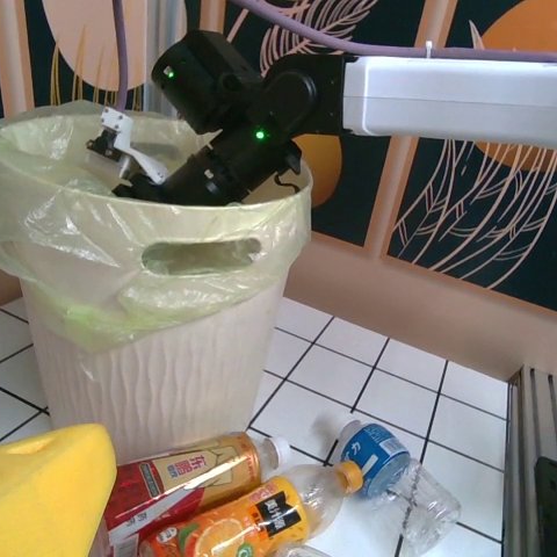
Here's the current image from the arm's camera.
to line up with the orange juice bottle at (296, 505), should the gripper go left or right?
left
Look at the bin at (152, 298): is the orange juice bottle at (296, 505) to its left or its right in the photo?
right
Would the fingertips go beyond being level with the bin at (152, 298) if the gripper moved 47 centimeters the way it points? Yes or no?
yes
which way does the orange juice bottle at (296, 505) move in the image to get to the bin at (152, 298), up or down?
up
